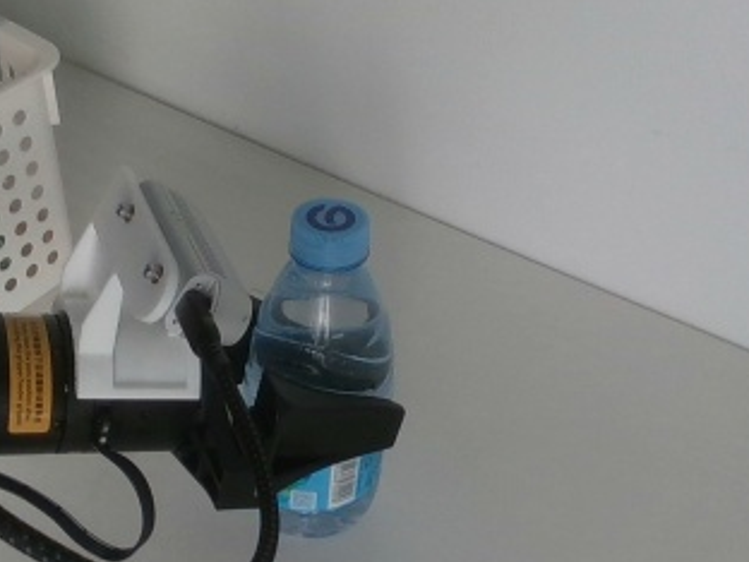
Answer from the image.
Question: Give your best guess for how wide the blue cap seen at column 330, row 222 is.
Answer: 3.1 cm

